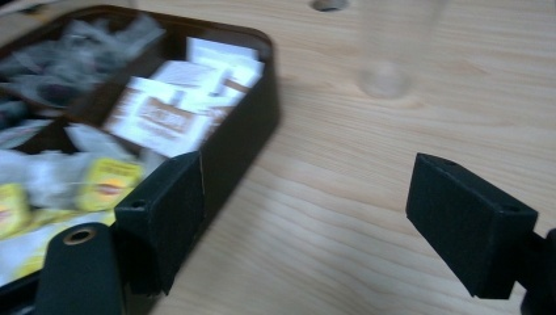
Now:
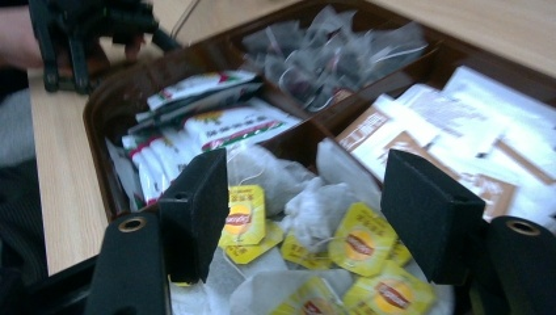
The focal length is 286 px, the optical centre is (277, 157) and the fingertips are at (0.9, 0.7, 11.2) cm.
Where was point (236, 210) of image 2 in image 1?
out of view
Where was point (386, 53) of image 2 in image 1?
[135, 44]
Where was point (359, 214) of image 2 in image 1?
[101, 166]
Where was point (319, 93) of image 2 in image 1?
[83, 93]
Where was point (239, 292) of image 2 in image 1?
out of view
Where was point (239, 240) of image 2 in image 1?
[4, 233]
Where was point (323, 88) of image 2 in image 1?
[84, 88]
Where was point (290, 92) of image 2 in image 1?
[48, 101]
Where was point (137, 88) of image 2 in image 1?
out of view
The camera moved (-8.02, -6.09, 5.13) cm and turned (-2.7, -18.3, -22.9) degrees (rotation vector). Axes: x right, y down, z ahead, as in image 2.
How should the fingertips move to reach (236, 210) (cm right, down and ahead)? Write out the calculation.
Same point in image 1: out of view, so can't triangulate
Depth by eye ≈ 15.4 cm
Right of the camera = (x - centre x) * depth / focal length = (236 - 277) * 15.4 / 286 = -2.2 cm
Down from the camera = (y - centre y) * depth / focal length = (210 - 157) * 15.4 / 286 = 2.9 cm
From the fingertips = (right, down, depth) - fingertips = (-2.2, 2.9, 15.4) - (0.9, 0.7, 11.2) = (-3.1, 2.2, 4.2) cm
Between the fingers? no
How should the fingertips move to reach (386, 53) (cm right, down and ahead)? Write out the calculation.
Same point in image 1: (135, 44)
Lens distortion: small
With the camera's turn undone = (135, 44) rotated by (2.7, 18.3, 22.9) degrees = (285, 10)
Disparity in x = 285 - 386 = -101 px
Pixels from centre = 285 - 277 = 8 px
Depth = (focal length * move right - pixels from centre * move ahead) / disparity = (286 * (-8.02) - 8 * 5.13) / (-101) = (-2293.72 - 41.04) / (-101) = -2334.76 / (-101) = 23.1 cm
Right of the camera = (x - centre x) * depth / focal length = (386 - 277) * 23.1 / 286 = 8.8 cm
Down from the camera = (y - centre y) * depth / focal length = (53 - 157) * 23.1 / 286 = -8.4 cm
From the fingertips = (right, down, depth) - fingertips = (8.8, -8.4, 23.1) - (0.9, 0.7, 11.2) = (7.9, -9.1, 11.9) cm
Between the fingers? no
